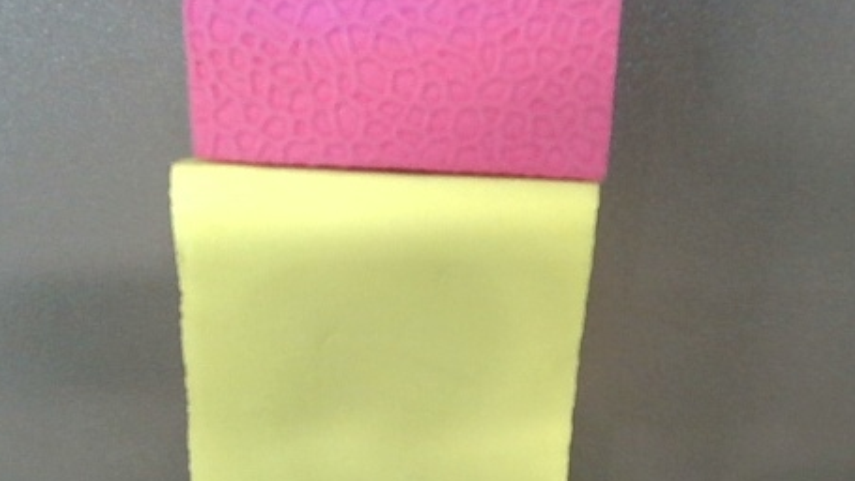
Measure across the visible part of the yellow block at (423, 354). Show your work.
Physical span: about 5.6 cm
Edge pixels: (182, 340), (576, 363)
Span in the image = sqrt((576 - 182)^2 + (363 - 340)^2) = 395 px
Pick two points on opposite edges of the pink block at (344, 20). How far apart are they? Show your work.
Physical span: about 5.5 cm
Edge pixels: (185, 20), (619, 20)
Span in the image = 619 - 185 = 434 px
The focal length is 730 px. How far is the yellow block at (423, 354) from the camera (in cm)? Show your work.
Depth = focal length * physical span / span in the image = 730 * 5.6 / 395 = 10.3 cm
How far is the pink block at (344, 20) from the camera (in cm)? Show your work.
Depth = focal length * physical span / span in the image = 730 * 5.5 / 434 = 9.3 cm
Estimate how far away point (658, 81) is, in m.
0.15
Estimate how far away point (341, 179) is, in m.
0.10
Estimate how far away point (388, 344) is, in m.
0.10
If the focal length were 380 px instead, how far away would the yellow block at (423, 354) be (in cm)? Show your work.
Depth = focal length * physical span / span in the image = 380 * 5.6 / 395 = 5.4 cm
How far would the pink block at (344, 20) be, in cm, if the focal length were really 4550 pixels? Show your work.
Depth = focal length * physical span / span in the image = 4550 * 5.5 / 434 = 57.7 cm
